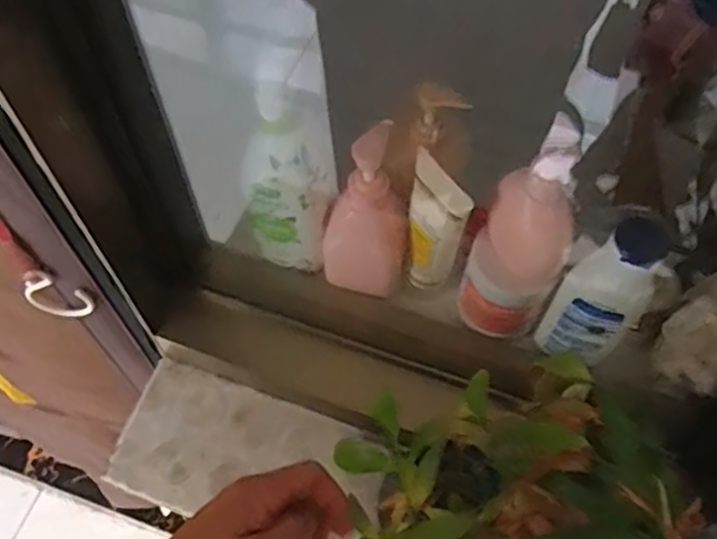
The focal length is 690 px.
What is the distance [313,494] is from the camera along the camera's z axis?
0.417m

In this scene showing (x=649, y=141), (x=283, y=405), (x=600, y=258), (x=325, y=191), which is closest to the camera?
(x=600, y=258)

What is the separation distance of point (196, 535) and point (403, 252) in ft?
0.856

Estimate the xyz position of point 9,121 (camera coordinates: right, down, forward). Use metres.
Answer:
(-0.173, -0.074, 0.342)

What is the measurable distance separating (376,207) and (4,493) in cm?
118.6

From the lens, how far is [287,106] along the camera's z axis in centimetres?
43.7

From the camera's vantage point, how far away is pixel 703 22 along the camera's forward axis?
153.5cm

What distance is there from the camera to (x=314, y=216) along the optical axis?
0.529m

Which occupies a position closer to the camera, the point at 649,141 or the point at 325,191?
the point at 325,191

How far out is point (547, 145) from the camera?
418 millimetres

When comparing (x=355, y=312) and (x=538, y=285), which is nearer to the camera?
(x=538, y=285)

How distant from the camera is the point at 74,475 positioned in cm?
131.9

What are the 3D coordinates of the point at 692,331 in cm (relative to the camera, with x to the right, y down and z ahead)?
(22.6, 4.2, 46.4)

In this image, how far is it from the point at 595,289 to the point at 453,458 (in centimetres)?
15.1

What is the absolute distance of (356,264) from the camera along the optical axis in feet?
1.828

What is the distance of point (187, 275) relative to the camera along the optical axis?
0.578m

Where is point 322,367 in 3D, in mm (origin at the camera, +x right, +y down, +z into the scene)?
(-31, 83, 586)

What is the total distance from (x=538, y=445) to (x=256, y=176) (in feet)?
0.862

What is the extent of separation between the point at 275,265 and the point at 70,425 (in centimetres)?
91.3

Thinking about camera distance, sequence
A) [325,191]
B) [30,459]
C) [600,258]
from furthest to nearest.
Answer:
[30,459] > [325,191] > [600,258]

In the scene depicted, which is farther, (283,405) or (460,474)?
(283,405)

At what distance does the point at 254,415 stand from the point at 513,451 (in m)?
0.257

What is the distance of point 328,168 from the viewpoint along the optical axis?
1.674 feet
